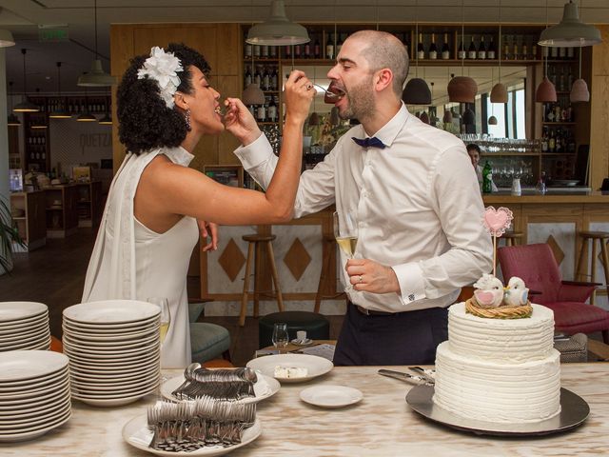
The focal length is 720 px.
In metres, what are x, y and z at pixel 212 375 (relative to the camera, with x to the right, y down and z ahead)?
(-0.23, 0.36, 1.78)

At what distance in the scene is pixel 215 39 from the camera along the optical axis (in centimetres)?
979

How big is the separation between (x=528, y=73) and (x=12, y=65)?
416 inches

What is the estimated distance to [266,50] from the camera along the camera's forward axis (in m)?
9.98

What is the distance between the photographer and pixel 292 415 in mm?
1688

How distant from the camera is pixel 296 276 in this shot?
733 centimetres

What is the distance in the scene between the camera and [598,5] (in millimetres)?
8727

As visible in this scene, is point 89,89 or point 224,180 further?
point 89,89

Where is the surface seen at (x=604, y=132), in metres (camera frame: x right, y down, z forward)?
(4.19, -1.33, 10.11)

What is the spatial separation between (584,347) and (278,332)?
1.35 metres

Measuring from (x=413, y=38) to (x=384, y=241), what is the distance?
8178 millimetres

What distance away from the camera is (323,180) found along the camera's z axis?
9.02ft

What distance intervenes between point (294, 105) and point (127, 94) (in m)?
0.72

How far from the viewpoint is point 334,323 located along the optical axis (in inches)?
278

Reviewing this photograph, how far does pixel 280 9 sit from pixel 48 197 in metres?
9.75

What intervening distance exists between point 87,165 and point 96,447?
61.0ft

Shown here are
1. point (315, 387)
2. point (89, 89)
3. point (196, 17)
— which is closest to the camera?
point (315, 387)

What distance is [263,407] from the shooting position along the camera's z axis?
1.74m

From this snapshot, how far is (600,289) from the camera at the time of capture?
24.2ft

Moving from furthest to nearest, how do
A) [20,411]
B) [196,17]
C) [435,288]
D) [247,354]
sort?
[196,17] → [247,354] → [435,288] → [20,411]

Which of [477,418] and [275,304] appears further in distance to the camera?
[275,304]

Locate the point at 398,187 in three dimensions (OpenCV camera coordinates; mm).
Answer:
(311, -137, 2404)

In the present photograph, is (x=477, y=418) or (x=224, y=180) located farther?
(x=224, y=180)
